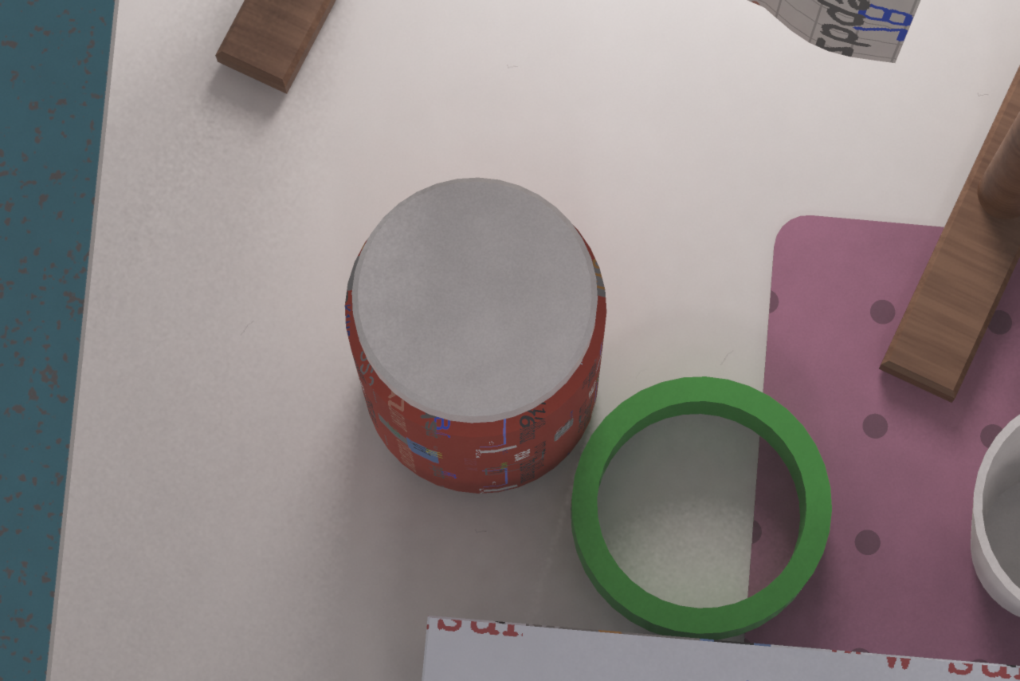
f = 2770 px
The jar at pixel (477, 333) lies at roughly 36 inches from the camera.
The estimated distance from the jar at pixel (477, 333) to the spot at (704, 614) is 6 inches.
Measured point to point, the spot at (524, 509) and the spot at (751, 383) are 4 inches apart.
